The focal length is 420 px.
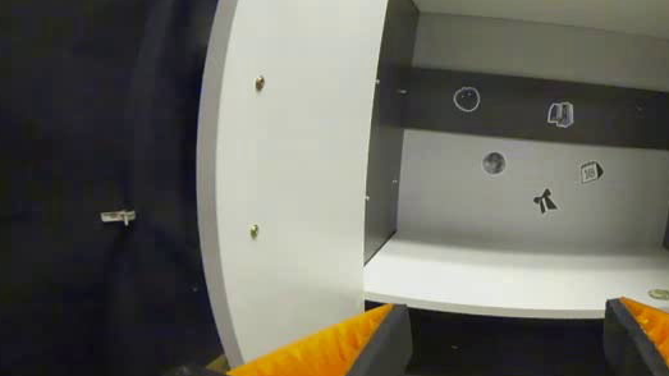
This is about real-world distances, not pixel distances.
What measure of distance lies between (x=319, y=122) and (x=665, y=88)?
60.0 centimetres

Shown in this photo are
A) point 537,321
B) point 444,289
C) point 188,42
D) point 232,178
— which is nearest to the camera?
point 232,178

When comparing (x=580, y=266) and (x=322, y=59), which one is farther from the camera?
(x=580, y=266)

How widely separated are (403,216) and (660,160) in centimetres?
47.5

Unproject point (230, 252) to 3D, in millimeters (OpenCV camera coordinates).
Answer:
(-63, 43, 235)

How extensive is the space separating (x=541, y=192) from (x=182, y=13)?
0.94 meters

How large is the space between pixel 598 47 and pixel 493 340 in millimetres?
626

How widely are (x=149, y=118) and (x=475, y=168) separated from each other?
782 millimetres

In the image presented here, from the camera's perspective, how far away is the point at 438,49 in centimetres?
65.1

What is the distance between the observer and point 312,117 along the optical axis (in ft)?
1.04

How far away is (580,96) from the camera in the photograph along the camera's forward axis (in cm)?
56.8

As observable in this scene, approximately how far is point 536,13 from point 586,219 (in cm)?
41.2

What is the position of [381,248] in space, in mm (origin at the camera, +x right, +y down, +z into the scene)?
(68, 106, 628)

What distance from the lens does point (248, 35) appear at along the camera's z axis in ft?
0.70

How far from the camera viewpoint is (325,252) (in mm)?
372

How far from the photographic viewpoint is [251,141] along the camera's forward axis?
244 mm

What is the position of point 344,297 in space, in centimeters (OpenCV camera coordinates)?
(0.3, 13.0, 42.3)

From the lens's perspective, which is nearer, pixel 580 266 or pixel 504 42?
pixel 580 266

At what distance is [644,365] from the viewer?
0.08 metres

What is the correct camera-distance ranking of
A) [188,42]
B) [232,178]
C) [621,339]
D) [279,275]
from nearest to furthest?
[621,339] < [232,178] < [279,275] < [188,42]

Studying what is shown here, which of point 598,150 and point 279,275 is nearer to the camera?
point 279,275

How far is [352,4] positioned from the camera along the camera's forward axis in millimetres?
334

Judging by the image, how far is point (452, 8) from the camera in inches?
23.28
